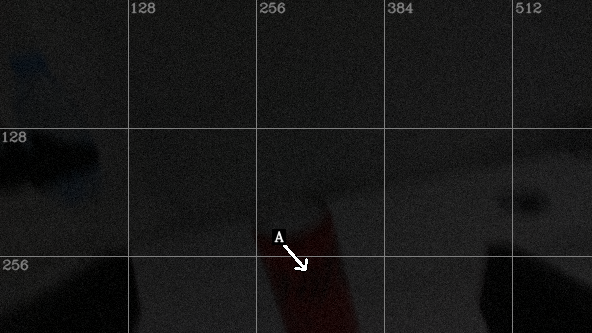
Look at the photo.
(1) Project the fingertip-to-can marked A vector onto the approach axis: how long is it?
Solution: Around 12.4 cm to go.
